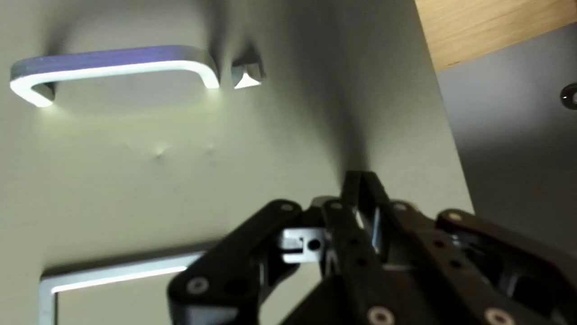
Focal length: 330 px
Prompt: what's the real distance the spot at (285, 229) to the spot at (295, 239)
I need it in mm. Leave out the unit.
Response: 6

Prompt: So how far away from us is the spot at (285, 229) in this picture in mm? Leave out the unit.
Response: 117

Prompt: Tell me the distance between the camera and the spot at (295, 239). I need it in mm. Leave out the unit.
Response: 120

